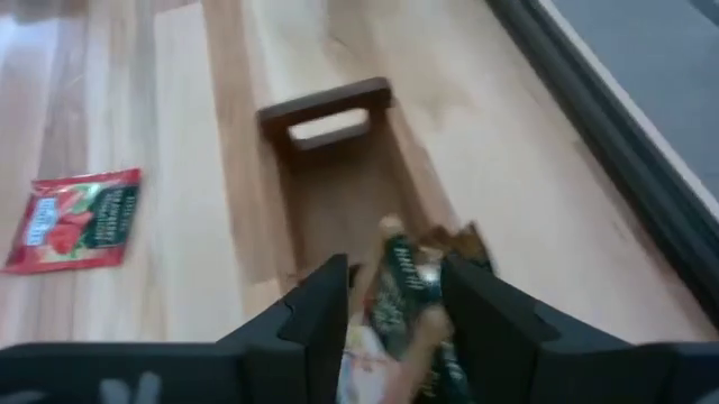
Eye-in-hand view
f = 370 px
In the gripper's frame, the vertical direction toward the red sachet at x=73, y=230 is down.
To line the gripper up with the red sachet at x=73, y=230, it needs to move 19.3 cm to the left.
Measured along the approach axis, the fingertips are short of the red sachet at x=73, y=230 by 11.2 cm.
